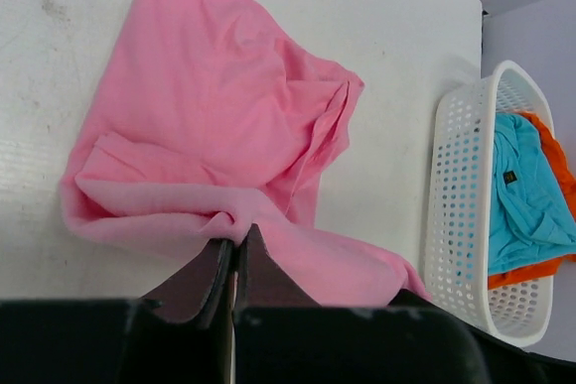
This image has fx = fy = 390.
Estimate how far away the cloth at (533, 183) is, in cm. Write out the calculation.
True size ~ 19.5 cm
Opposite edges: (531, 263), (536, 130)
Apparent size = sqrt((536 - 531)**2 + (263 - 130)**2) = 133 px
Distance = focal length * true size / apparent size = 390 * 19.5 / 133 = 57.2 cm
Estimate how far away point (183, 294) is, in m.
0.080
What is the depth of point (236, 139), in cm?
32.8
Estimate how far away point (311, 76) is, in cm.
36.7
